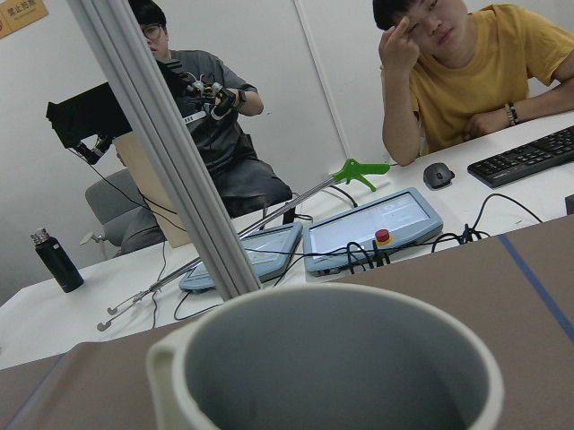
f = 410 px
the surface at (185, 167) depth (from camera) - 2 ft
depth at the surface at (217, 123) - 5 ft
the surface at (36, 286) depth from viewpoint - 5 ft
